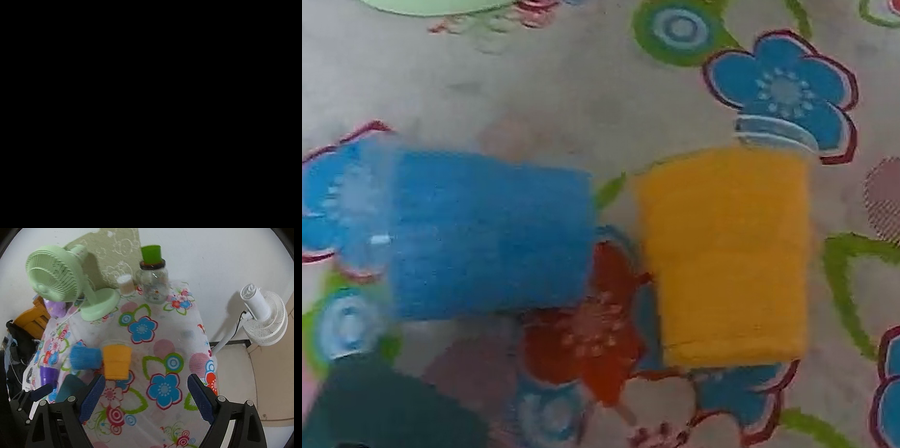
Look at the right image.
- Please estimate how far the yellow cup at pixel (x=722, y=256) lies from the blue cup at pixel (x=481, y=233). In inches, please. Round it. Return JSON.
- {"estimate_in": 3}
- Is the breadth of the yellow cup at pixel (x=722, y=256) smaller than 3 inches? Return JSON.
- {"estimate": true}
